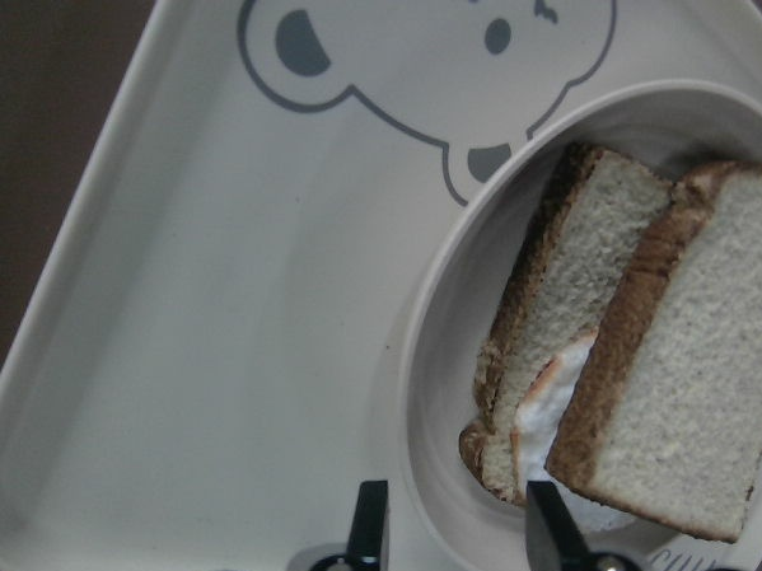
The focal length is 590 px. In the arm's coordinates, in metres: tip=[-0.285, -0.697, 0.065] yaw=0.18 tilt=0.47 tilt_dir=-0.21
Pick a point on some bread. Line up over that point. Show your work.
Bread: at (668, 420)
Going straight down, the gripper lands at: (377, 428)
Offset right in the image ≈ 0.095 m
Offset up in the image ≈ 0.000 m
Image right, in the arm's axes = (cos(yaw), sin(yaw)) = (cos(0.18), sin(0.18)) = (0.984, 0.179)
Image up, in the arm's axes = (-sin(yaw), cos(yaw)) = (-0.179, 0.984)
Move = offset right × image right + offset up × image up = 0.095 × (0.984, 0.179) + 0.000 × (-0.179, 0.984) = (0.093, 0.017) m
New position = tip + move = (-0.285, -0.697) + (0.093, 0.017) = (-0.192, -0.680) m
Distance to move = √(0.093² + 0.017²) = 0.095 m
Lined up before moving (within 0.02 m)? 0.095 ≥ 0.02, so no
